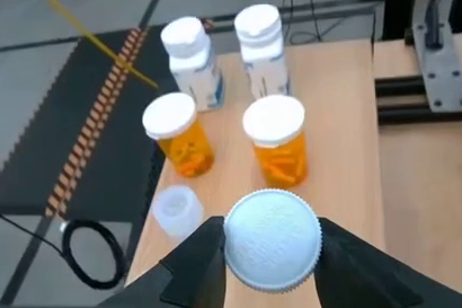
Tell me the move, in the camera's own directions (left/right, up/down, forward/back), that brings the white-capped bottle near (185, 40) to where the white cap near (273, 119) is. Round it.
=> right 0.07 m, down 0.08 m, back 0.06 m
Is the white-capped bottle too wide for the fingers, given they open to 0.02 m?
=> yes
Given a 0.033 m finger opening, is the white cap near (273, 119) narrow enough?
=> no
